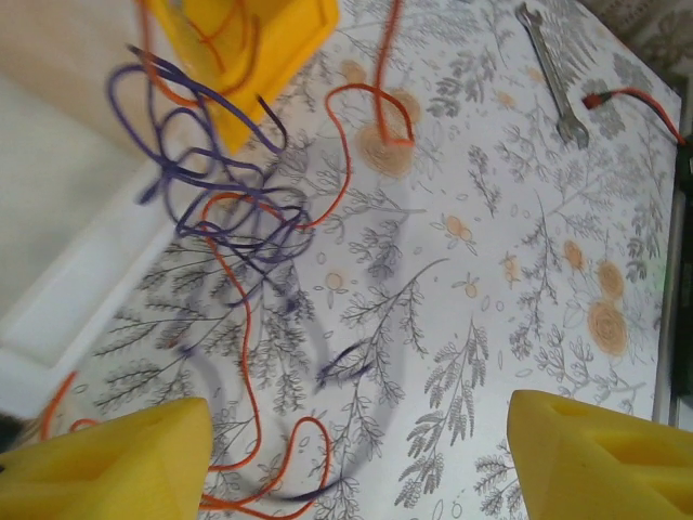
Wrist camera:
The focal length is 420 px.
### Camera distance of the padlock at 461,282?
I'd need a view that shows the padlock, and this one doesn't.

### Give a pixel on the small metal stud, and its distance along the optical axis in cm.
No small metal stud in view, so I can't say.

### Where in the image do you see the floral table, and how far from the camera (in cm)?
488,271, 26.7 cm

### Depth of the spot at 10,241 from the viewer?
The spot at 10,241 lies at roughly 16.4 cm from the camera.

